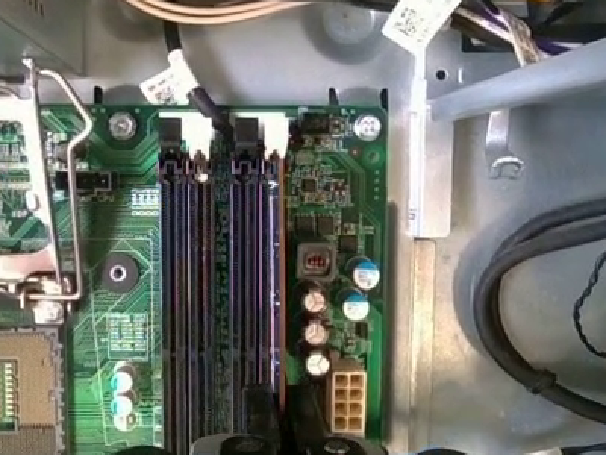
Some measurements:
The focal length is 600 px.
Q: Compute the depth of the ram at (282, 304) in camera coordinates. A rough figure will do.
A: 7 in
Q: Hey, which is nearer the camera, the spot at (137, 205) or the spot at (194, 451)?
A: The spot at (194, 451)
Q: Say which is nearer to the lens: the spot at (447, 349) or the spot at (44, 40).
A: The spot at (44, 40)
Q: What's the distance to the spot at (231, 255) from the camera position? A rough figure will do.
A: 7 in
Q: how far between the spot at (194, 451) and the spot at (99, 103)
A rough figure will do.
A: 4 in
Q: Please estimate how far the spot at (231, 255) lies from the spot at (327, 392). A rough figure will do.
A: 2 in
